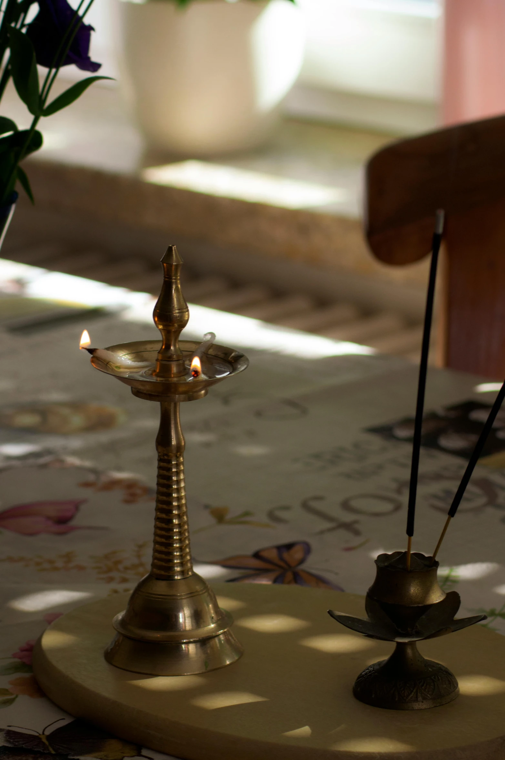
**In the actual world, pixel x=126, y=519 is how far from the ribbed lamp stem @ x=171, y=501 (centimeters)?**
28.9 cm.

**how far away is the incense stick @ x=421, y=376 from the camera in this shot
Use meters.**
0.756 m.

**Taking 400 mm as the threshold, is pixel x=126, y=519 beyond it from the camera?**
Yes.

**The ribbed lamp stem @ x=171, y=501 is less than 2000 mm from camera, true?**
Yes.

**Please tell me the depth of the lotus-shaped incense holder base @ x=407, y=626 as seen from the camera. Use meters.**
0.760 m.

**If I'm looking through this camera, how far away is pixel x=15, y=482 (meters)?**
1.159 m.

